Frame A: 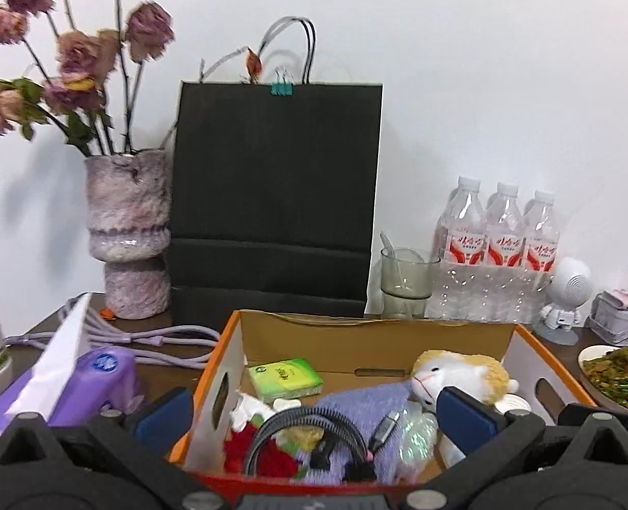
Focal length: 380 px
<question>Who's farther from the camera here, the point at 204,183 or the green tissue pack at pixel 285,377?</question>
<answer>the point at 204,183</answer>
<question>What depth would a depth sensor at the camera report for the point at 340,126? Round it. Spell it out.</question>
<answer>seventeen inches</answer>
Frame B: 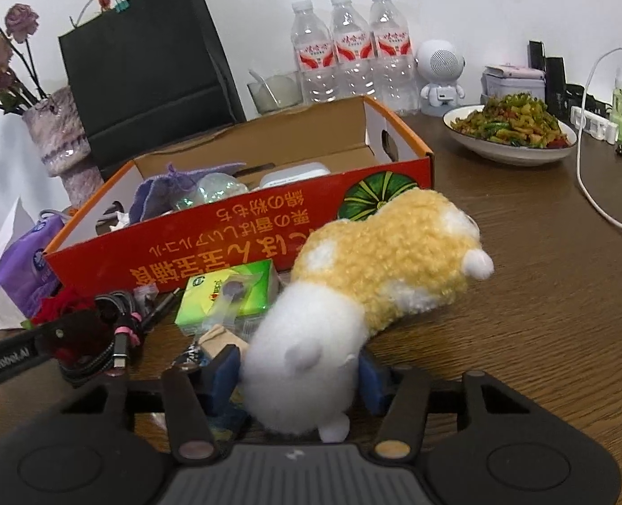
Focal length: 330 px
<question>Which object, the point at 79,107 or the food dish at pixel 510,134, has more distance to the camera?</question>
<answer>the point at 79,107</answer>
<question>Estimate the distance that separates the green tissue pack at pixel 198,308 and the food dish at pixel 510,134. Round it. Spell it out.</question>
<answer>fourteen inches</answer>
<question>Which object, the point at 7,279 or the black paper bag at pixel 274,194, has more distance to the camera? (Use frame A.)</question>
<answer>the point at 7,279</answer>
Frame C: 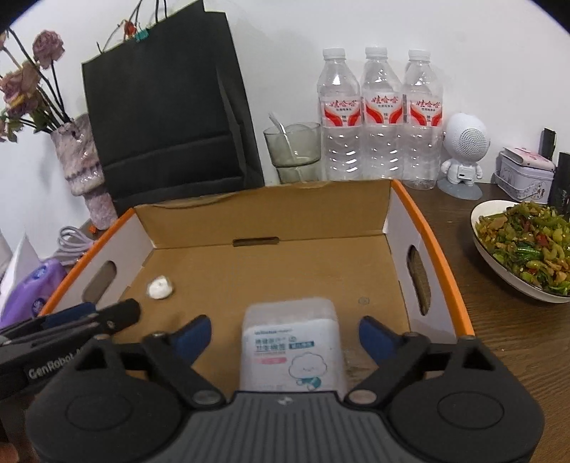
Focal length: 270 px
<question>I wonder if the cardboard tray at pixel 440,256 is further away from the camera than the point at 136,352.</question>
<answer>yes</answer>
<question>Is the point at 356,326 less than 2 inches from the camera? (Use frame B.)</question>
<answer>no</answer>
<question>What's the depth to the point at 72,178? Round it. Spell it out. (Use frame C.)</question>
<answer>fifteen inches</answer>
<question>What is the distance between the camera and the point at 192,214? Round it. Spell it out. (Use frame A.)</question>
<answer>eighteen inches</answer>
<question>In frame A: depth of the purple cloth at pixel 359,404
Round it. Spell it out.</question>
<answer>twelve inches</answer>
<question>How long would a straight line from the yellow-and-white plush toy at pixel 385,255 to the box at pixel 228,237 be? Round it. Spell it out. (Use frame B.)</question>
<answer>five inches</answer>
